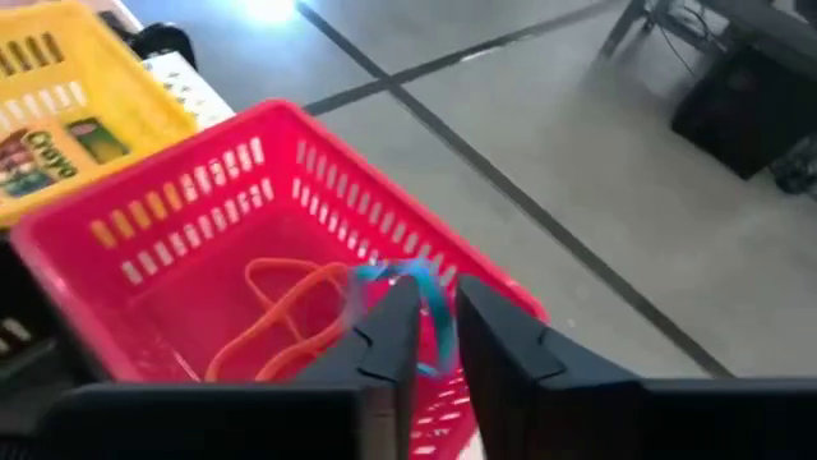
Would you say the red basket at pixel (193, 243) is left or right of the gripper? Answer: left
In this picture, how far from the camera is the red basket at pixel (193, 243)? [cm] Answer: about 19.0 centimeters
